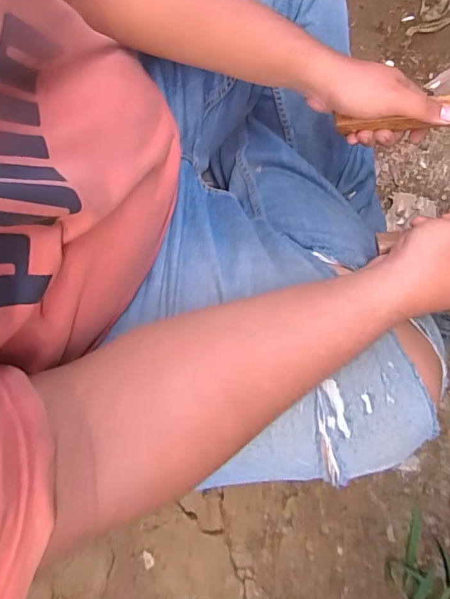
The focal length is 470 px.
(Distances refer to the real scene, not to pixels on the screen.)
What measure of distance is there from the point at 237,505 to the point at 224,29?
1.863 feet

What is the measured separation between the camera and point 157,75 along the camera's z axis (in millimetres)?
448

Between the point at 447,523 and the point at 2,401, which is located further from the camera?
the point at 447,523

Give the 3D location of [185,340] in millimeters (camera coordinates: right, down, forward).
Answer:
(-23, 20, 355)

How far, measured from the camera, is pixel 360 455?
1.352 ft

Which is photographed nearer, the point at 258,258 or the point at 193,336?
the point at 193,336

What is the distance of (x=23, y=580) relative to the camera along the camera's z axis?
295mm

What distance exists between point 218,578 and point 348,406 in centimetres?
37.0

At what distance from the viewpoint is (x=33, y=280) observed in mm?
310

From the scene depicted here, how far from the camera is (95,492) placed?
32.0 centimetres

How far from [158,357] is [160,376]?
0.043ft

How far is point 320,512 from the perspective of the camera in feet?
2.180

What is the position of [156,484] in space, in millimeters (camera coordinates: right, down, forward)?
(-35, 99, 332)

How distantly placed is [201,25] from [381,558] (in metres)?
0.633

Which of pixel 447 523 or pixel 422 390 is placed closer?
pixel 422 390

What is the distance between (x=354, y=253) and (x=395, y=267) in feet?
0.274

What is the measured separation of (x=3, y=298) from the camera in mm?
295

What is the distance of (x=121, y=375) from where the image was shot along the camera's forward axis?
0.346 m

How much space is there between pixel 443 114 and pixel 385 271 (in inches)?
6.48

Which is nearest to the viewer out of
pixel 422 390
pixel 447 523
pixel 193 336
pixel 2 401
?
pixel 2 401

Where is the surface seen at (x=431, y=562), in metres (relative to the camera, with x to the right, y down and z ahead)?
(0.252, 0.286, 0.633)

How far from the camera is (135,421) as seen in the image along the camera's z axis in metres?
0.330

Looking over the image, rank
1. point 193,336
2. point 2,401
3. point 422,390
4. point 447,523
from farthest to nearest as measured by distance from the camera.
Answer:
1. point 447,523
2. point 422,390
3. point 193,336
4. point 2,401
